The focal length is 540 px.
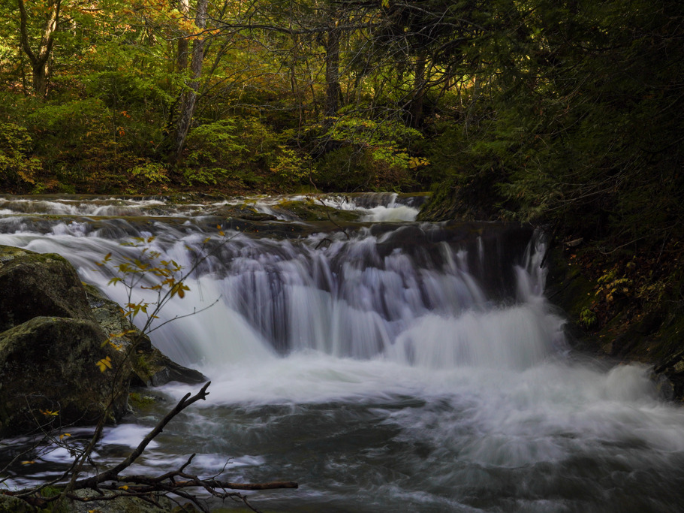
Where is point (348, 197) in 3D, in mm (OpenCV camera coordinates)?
(175, -1552, 14426)

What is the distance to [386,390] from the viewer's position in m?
6.33

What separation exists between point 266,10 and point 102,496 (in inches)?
169

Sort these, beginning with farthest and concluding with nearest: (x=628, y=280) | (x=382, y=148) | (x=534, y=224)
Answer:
(x=382, y=148), (x=534, y=224), (x=628, y=280)

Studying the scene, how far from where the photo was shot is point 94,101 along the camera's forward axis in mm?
16283

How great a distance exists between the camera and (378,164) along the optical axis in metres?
18.1

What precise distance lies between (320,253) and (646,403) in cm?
508

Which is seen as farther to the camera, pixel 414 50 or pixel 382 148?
pixel 382 148

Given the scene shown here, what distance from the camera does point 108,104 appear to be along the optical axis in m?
19.2

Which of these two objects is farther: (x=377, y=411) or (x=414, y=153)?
(x=414, y=153)

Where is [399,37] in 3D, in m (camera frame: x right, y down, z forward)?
(0.53, -2.03, 5.07)

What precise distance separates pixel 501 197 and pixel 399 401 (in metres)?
4.69

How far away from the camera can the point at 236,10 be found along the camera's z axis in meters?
6.48

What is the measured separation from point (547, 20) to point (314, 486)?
3.93 metres

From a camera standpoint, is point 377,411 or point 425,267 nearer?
point 377,411

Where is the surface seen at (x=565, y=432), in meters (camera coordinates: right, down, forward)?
(2.02, 1.59, 4.99)

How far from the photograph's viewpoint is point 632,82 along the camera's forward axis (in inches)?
158

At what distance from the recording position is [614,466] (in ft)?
14.3

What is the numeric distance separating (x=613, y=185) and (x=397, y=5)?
290 centimetres

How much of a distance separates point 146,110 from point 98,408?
16.0m

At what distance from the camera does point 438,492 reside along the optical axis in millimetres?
3978

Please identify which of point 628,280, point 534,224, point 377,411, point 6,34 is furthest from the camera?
point 6,34

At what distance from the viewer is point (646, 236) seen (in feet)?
18.3
